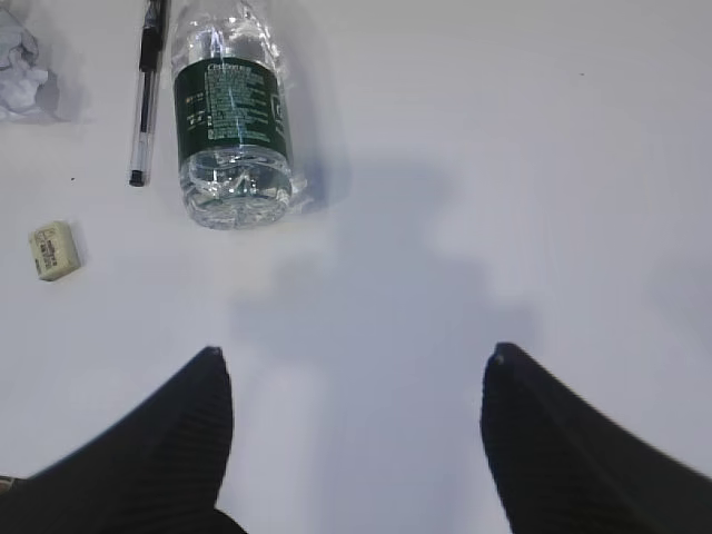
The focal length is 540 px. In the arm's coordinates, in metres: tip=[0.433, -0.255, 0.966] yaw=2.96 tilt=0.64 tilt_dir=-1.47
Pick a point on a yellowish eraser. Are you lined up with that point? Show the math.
Yellowish eraser: pixel (56, 255)
Going straight down, the gripper lands at: (413, 353)
Error right in the image ≈ -0.219 m
Error up in the image ≈ 0.061 m
Image right, in the arm's axes = (cos(yaw), sin(yaw)) = (cos(2.96), sin(2.96)) = (-0.984, 0.181)
Image up, in the arm's axes = (-sin(yaw), cos(yaw)) = (-0.181, -0.984)
Move = error right × image right + error up × image up = -0.219 × (-0.984, 0.181) + 0.061 × (-0.181, -0.984) = (0.204, -0.100) m
New position = tip + move = (0.433, -0.255) + (0.204, -0.100) = (0.637, -0.355) m
Distance to move = √(0.204² + (-0.100)²) = 0.227 m
Lined up (within 0.02 m)? 0.227 ≥ 0.02, so no
